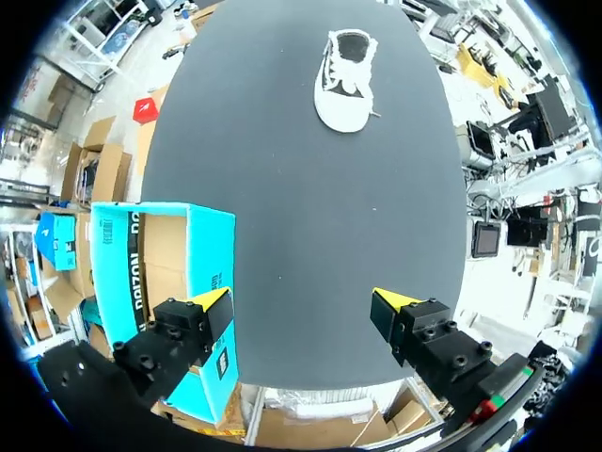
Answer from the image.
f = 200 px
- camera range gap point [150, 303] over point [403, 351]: 24.2 cm
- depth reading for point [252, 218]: 31.7 cm
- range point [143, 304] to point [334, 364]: 40.6 cm
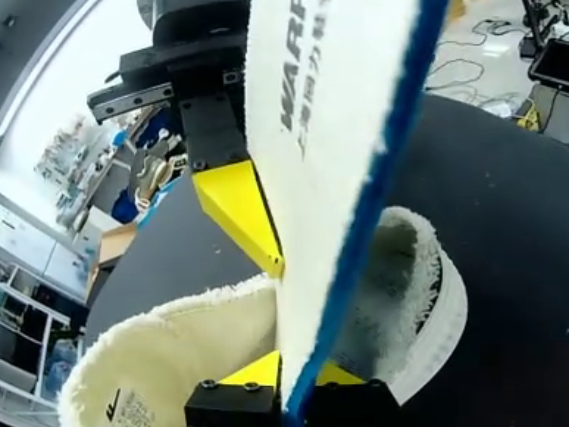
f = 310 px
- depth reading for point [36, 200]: 353.7 cm
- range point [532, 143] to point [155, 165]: 123.1 cm
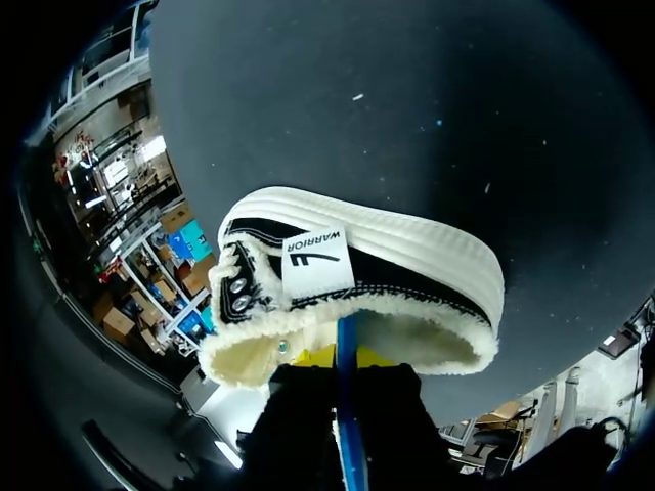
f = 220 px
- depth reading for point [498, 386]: 15.5 cm
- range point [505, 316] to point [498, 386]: 12.3 cm
